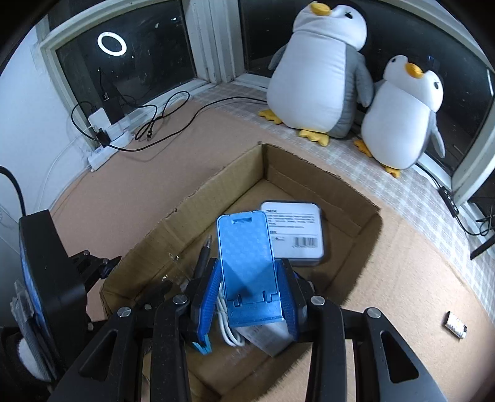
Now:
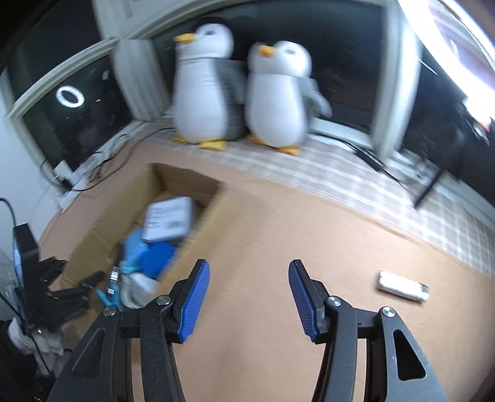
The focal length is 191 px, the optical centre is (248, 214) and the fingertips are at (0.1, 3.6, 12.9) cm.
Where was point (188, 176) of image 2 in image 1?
[324, 179]
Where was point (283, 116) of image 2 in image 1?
[408, 142]
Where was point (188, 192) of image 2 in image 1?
[309, 195]
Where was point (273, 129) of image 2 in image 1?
[393, 149]
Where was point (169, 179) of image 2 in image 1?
[279, 169]
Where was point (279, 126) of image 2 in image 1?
[400, 149]
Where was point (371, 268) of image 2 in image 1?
[443, 308]
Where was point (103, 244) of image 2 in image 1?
[174, 243]
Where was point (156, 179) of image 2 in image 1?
[261, 164]
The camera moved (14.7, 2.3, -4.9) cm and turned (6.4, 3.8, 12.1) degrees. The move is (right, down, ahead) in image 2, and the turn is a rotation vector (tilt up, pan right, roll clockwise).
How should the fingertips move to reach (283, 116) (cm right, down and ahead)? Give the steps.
Same point in image 1: (408, 142)
Lens distortion: too large to triangulate
Depth ~ 27.9 cm
Right of the camera ~ 5.7 cm
Down from the camera ~ -16.0 cm
From the fingertips = (right, down, depth) - fingertips = (5.7, -16.0, 27.9) - (0.1, 3.6, 12.9) = (5.6, -19.6, 15.0) cm
Would the fingertips close on that exact spot? no
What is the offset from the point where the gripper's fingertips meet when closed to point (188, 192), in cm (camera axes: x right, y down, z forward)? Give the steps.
Same point in image 1: (309, 195)
Lens distortion: small
Corrected for the turn = (309, 195) rotated by (-6.4, -3.8, -12.1) degrees = (292, 206)
Disparity in x = 292 - 188 = 104 px
Pixels from centre = 292 - 248 = 44 px
Depth = (focal length * move right - pixels from centre * move ahead) / disparity = (191 * 14.7 - 44 * (-4.9)) / 104 = (2807.7 - (-215.6)) / 104 = 3023.3 / 104 = 29.1 cm
Right of the camera ~ -9.6 cm
Down from the camera ~ -3.5 cm
From the fingertips = (right, down, depth) - fingertips = (-9.6, -3.5, 29.1) - (0.1, 3.6, 12.9) = (-9.7, -7.1, 16.2) cm
Would the fingertips close on that exact spot? no
